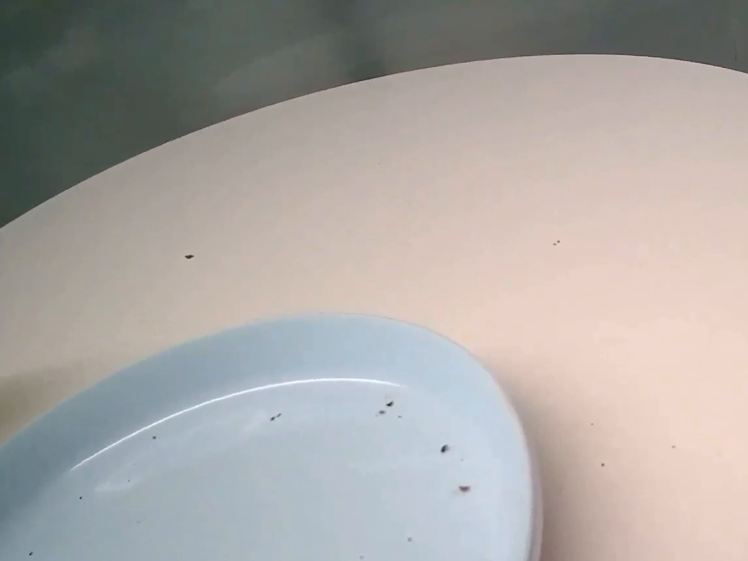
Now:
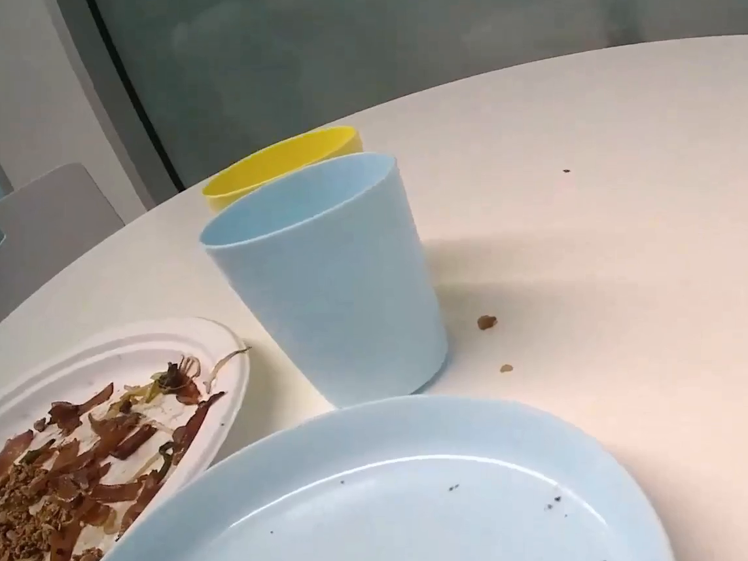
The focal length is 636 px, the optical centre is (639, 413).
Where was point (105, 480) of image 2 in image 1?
out of view
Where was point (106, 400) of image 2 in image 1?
out of view
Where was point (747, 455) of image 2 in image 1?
out of view
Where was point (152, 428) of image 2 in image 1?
out of view
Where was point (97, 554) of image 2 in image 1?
out of view
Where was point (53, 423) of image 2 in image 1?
out of view
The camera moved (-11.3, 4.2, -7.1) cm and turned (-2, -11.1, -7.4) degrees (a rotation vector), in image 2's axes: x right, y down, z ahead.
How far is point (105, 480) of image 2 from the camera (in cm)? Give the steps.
In image 1: out of view, so can't triangulate
Depth ~ 25.6 cm
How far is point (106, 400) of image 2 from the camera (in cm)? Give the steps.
In image 1: out of view, so can't triangulate
Depth ~ 31.1 cm
